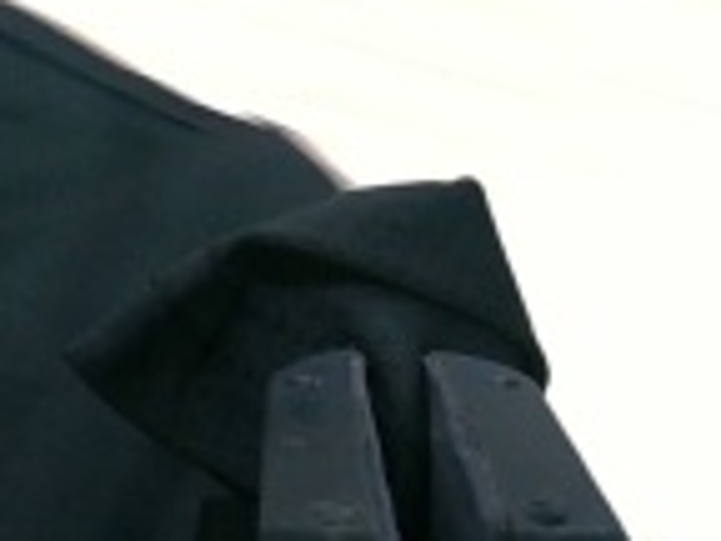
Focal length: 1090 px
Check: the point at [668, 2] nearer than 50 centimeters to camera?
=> yes
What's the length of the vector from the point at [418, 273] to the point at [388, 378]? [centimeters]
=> ~2.3 centimeters
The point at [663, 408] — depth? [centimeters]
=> ~17.0 centimeters
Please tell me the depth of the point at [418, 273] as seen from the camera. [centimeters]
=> ~14.5 centimeters
